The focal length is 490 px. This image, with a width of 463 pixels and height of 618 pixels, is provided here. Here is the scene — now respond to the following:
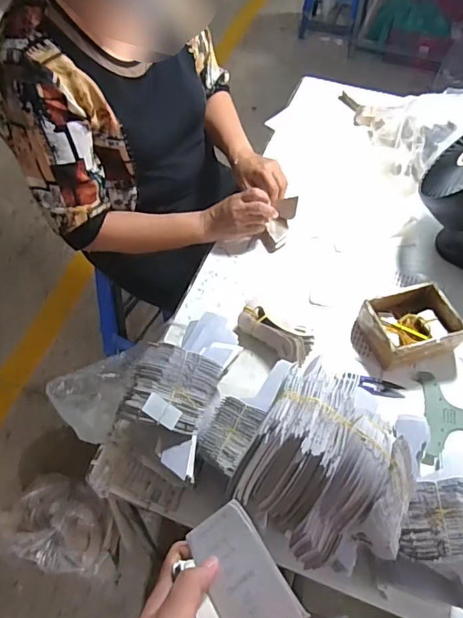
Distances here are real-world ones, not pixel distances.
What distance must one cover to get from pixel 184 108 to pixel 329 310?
44.8 centimetres

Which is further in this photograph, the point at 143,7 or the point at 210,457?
the point at 143,7

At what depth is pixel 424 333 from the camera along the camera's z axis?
74.9cm

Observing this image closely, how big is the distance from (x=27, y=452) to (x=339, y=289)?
3.762ft

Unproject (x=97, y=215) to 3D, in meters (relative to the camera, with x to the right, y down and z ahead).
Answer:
(-0.227, -0.157, 0.827)

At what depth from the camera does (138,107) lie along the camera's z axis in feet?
2.709

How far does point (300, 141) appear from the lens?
1.034 m

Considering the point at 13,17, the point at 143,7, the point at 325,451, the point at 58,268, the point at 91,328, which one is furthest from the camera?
the point at 58,268

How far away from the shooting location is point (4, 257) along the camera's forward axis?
1.970m

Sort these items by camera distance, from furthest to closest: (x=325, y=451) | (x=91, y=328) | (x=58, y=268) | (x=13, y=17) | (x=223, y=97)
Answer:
(x=58, y=268) → (x=91, y=328) → (x=223, y=97) → (x=13, y=17) → (x=325, y=451)

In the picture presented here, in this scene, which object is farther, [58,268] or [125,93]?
[58,268]

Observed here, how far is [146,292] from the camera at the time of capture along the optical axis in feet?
3.485

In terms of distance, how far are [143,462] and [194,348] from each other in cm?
16.0

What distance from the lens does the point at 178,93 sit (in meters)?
0.870

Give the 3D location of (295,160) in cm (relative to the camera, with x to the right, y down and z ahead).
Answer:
(13.0, -30.1, 99.6)

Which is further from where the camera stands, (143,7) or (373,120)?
(373,120)

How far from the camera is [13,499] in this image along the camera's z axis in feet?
4.651

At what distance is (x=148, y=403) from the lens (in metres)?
0.508

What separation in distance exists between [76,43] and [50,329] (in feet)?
3.779

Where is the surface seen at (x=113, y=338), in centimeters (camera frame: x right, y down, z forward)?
(-33.4, 8.5, 137.9)

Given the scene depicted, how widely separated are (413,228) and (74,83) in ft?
2.032

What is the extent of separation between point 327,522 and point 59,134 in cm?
64.5

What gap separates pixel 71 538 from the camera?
1.209 m
